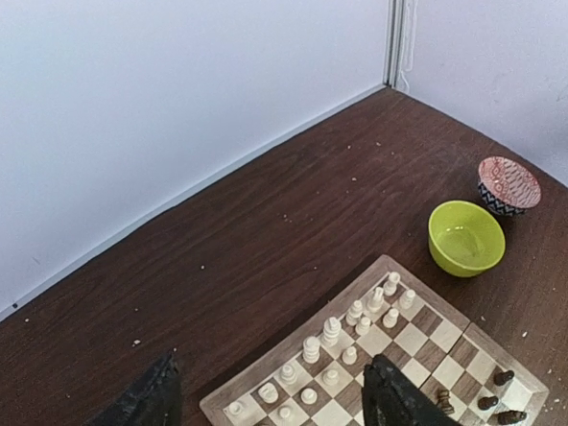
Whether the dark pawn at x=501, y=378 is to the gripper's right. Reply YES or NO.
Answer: YES.
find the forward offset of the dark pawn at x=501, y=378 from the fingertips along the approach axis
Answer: 3.6 inches.
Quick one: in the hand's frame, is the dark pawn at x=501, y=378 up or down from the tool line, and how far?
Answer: Down by 7.3 inches.
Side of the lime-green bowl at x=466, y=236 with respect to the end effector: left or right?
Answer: Right.
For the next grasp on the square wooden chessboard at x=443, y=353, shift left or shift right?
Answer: Right.
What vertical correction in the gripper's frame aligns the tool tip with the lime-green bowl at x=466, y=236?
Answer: Down by 4.8 inches.
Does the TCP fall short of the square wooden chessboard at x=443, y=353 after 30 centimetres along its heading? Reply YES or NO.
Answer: NO.
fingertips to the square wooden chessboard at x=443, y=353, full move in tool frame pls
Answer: Right by 7.4 inches / down by 7.3 inches / forward by 5.5 inches.
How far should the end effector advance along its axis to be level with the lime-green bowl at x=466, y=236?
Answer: 11.5 inches.
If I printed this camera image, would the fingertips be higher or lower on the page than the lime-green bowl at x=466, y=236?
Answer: Lower.
